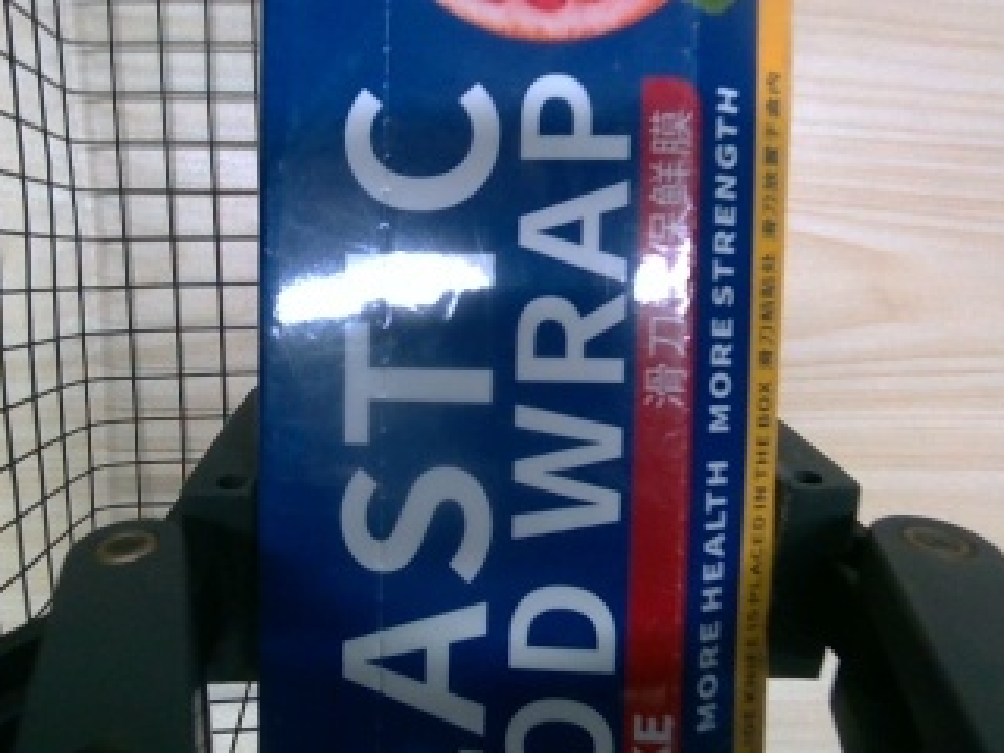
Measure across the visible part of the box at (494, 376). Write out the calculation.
True span ≈ 5.2 cm
Endpoints: (261, 376), (773, 376)
Span in the image = 773 − 261 = 512 px
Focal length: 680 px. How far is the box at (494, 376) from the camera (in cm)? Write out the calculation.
Distance from the camera = focal length × true span ÷ span in the image = 680 × 5.2 ÷ 512 = 6.9 cm
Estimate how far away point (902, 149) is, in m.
0.204
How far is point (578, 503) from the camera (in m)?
0.068
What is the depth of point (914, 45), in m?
0.200
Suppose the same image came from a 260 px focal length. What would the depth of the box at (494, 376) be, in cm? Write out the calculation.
Distance from the camera = focal length × true span ÷ span in the image = 260 × 5.2 ÷ 512 = 2.6 cm
